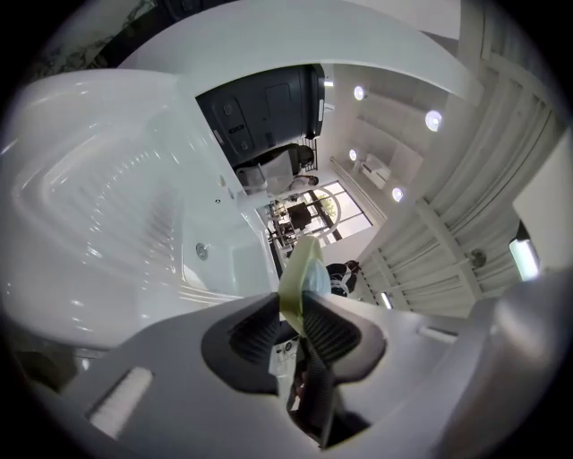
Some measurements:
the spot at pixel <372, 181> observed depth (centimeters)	532.8
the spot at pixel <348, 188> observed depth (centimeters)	607.2
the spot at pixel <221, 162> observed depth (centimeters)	37.1
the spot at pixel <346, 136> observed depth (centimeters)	519.7
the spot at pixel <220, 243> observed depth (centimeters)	50.3
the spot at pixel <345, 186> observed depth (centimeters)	614.4
